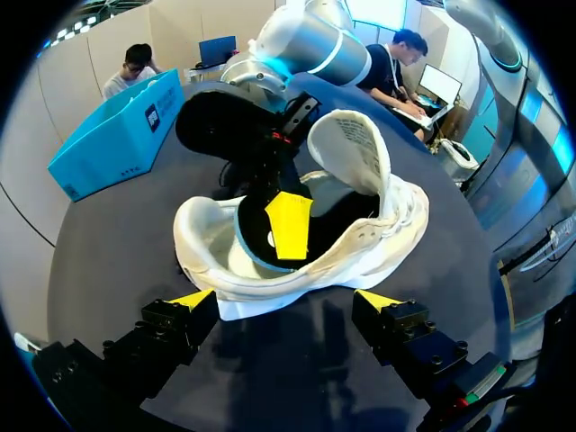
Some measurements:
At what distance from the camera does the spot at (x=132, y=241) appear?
around 21.4 centimeters

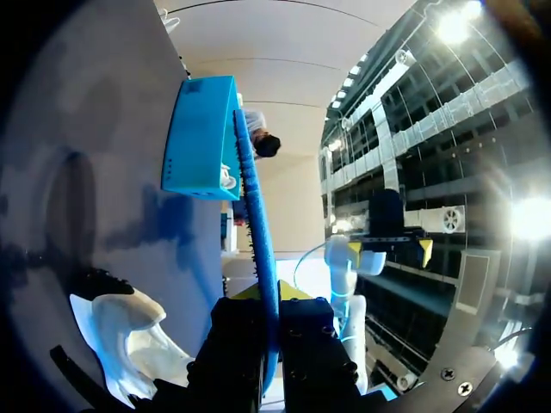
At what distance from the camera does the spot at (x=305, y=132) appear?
around 250.5 centimeters

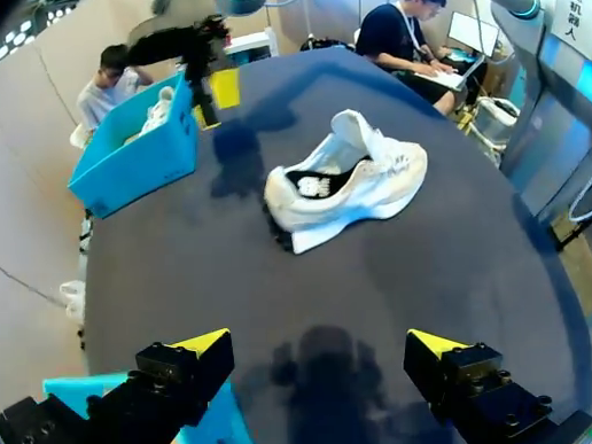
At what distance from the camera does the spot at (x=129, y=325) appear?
around 32.2 centimeters

